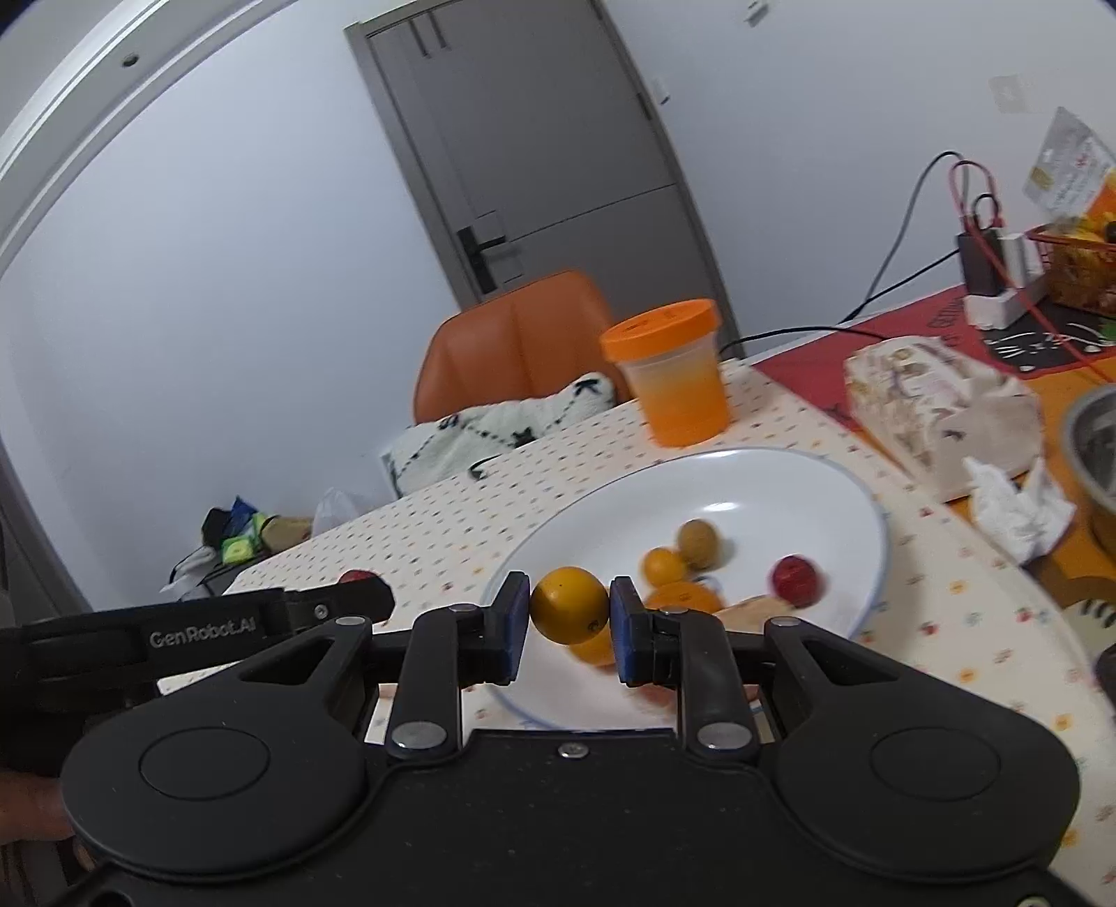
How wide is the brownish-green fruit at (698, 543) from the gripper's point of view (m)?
0.024 metres.

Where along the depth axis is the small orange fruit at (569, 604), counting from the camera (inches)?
4.9 inches.

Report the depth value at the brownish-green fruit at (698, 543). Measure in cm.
26.4 centimetres.

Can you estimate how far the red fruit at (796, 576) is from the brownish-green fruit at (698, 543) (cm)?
6.2 centimetres.

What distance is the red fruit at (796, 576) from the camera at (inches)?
8.4 inches.

